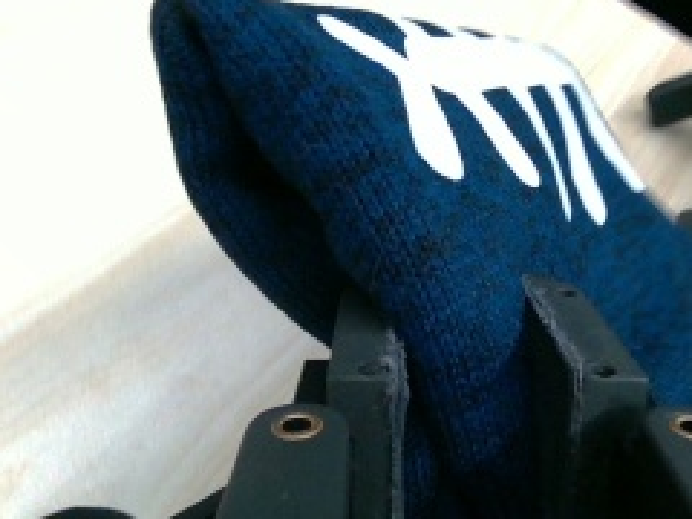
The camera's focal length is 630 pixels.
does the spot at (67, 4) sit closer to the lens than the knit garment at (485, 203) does No.
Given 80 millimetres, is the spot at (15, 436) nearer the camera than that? No.
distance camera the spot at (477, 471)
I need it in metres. 0.088
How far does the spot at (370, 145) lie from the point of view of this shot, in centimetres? 9.2
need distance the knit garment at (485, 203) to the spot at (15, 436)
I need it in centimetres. 14.2
